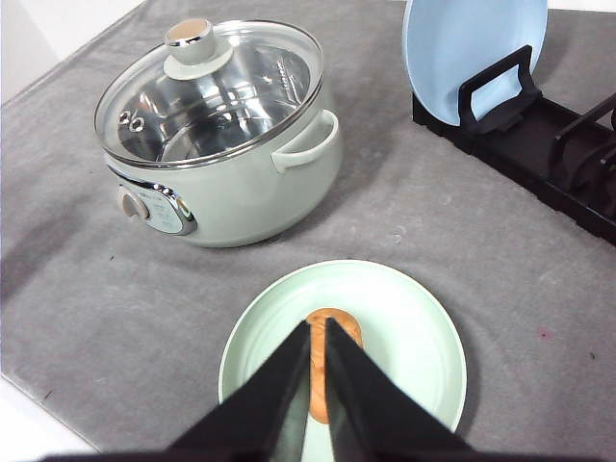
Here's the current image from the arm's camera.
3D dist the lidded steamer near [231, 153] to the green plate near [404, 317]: 0.210m
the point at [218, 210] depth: 0.417m
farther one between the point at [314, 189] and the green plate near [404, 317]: the point at [314, 189]
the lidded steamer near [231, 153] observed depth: 0.380m
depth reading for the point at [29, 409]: 0.407m
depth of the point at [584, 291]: 0.379m
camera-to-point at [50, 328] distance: 0.461m
